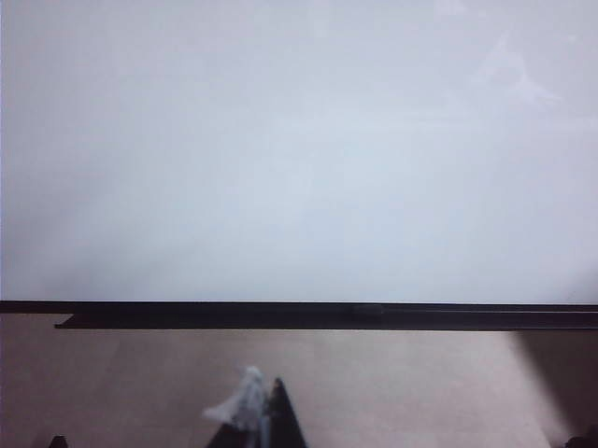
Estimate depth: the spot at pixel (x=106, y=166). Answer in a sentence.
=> The spot at pixel (x=106, y=166) is at a depth of 39.6 cm.
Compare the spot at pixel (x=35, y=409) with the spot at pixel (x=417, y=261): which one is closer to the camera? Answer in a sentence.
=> In this photo, of the spot at pixel (x=35, y=409) and the spot at pixel (x=417, y=261), the one closer to the camera is the spot at pixel (x=35, y=409).
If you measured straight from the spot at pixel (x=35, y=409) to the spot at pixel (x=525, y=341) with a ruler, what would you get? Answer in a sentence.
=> The distance of the spot at pixel (x=35, y=409) from the spot at pixel (x=525, y=341) is about 59.3 cm.
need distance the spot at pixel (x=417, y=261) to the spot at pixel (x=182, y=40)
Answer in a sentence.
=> The distance from the spot at pixel (x=417, y=261) to the spot at pixel (x=182, y=40) is 30.4 cm.
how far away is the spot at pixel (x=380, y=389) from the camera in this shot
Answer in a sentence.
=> From where the picture was taken, the spot at pixel (x=380, y=389) is about 45.5 cm away.
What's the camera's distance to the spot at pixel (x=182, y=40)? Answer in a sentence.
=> Relative to the camera, the spot at pixel (x=182, y=40) sits at a depth of 34.3 cm.
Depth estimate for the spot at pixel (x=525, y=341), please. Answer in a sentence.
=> The estimated depth of the spot at pixel (x=525, y=341) from the camera is 60.4 cm.
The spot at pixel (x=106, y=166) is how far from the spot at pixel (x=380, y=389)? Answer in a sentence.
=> Measured point to point, the spot at pixel (x=380, y=389) and the spot at pixel (x=106, y=166) are 35.6 cm apart.
